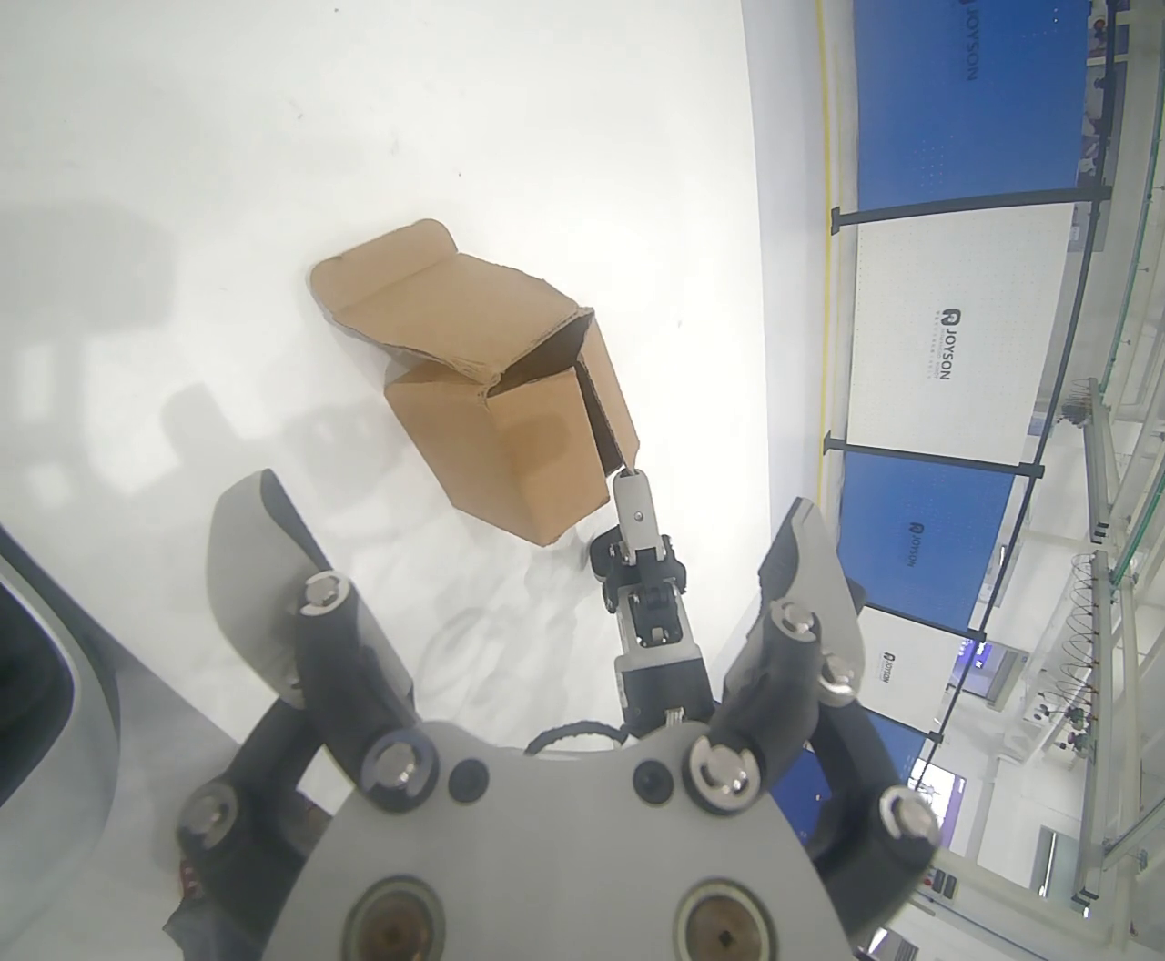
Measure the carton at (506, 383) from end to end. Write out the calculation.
Real size ≈ 16.3 cm
Edges: (403, 228), (591, 511)
Size in pixels = √((591 - 403)² + (511 - 228)²) = 340 px
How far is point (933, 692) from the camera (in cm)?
341.7
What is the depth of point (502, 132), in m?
0.233
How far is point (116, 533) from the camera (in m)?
0.154
